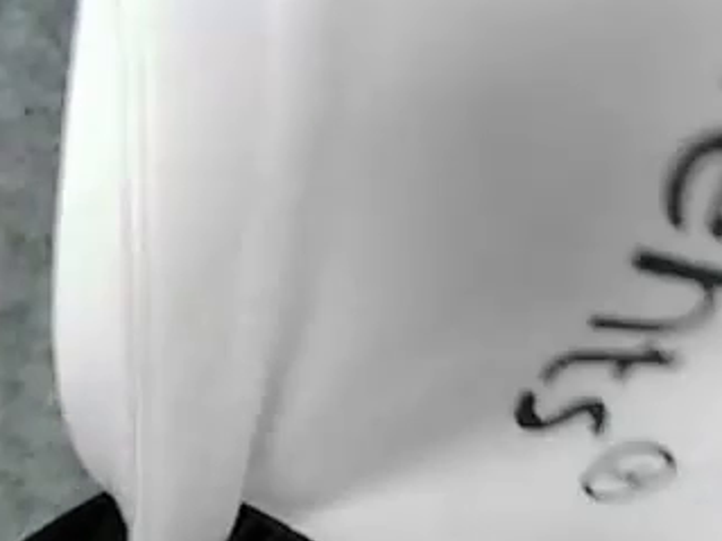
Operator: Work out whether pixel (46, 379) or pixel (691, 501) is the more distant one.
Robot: Pixel (691, 501).
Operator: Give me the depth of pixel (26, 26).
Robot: 97 millimetres.
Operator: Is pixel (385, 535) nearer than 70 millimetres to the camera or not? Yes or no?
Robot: No.
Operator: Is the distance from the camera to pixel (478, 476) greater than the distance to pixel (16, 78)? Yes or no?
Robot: Yes.
